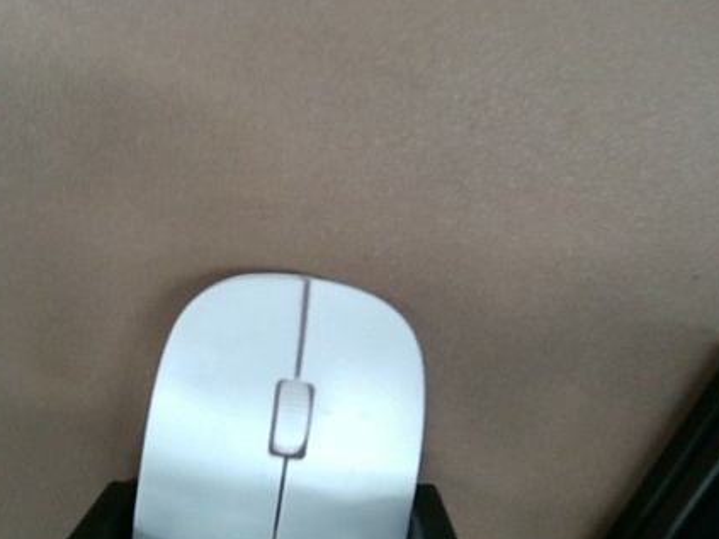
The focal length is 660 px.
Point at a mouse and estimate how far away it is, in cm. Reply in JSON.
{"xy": [286, 420], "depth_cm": 13.4}
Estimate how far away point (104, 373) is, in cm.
14.3
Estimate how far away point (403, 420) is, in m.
0.137
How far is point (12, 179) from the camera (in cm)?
13.4
